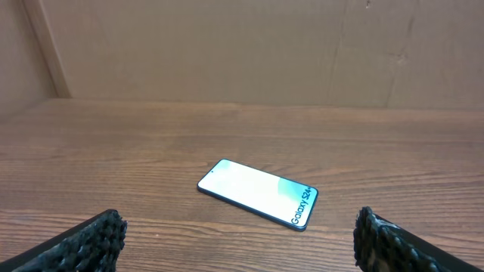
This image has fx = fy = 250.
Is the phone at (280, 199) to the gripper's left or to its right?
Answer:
Right
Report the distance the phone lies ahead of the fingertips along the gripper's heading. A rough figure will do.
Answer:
186 mm
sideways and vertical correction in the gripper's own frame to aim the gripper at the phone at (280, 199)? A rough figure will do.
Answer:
Right by 50 mm, down by 146 mm
